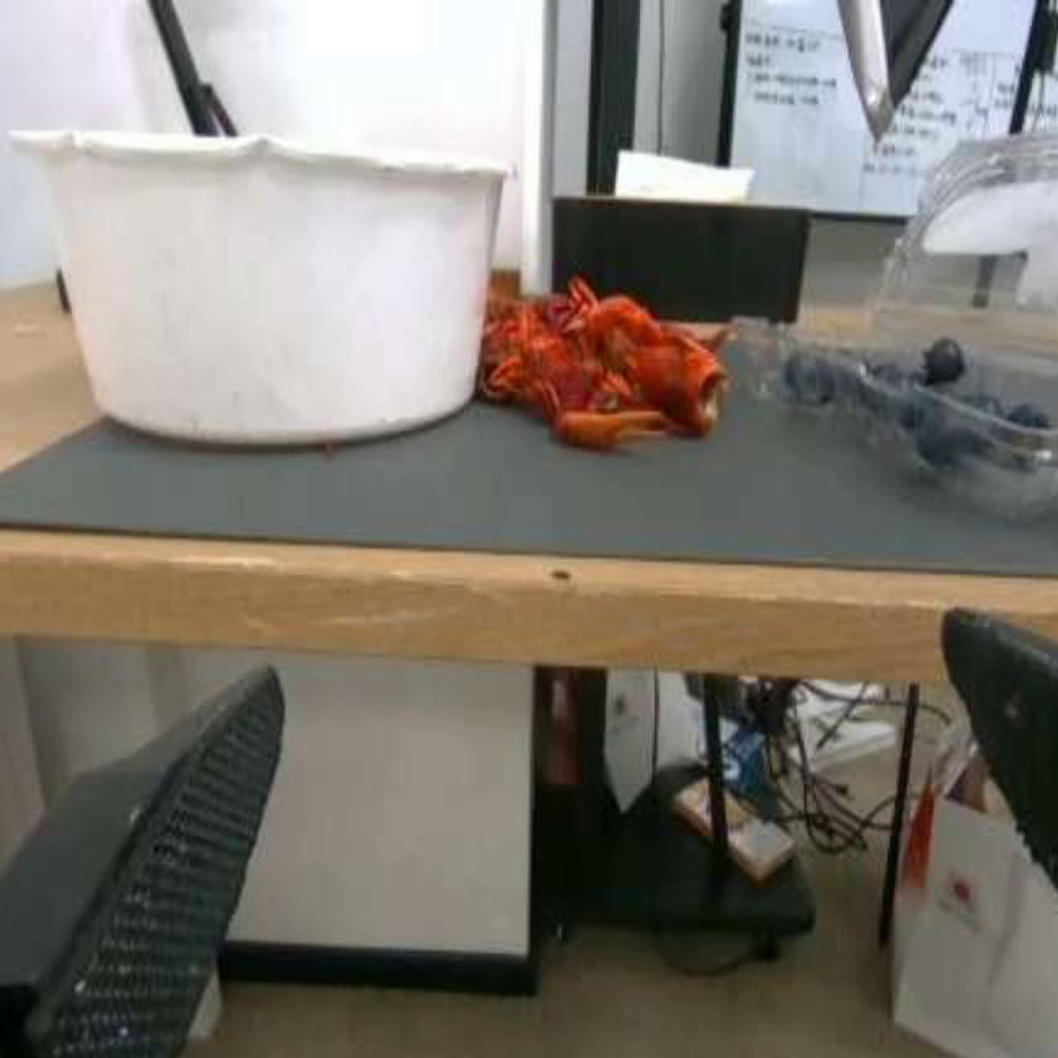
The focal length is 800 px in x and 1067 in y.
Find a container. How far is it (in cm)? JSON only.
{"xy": [273, 291], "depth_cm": 30.8}
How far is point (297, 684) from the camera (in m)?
1.023
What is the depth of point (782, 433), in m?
0.390
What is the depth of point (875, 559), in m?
0.264
